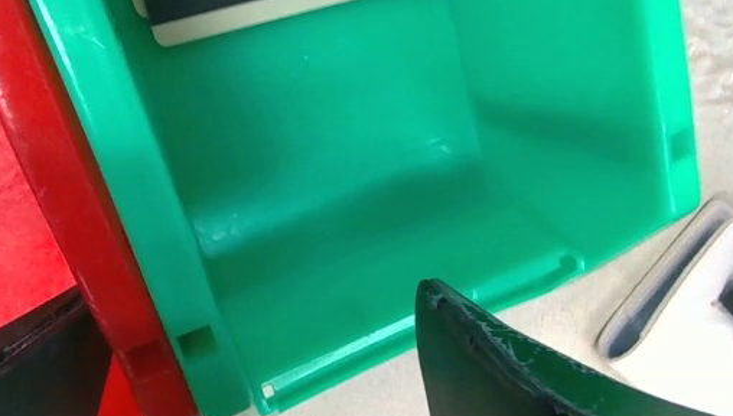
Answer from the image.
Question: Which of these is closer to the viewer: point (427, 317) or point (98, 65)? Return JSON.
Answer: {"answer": "point (98, 65)"}

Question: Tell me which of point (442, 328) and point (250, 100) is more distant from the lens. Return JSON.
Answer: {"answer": "point (250, 100)"}

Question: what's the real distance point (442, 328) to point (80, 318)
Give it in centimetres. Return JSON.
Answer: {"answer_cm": 7.0}

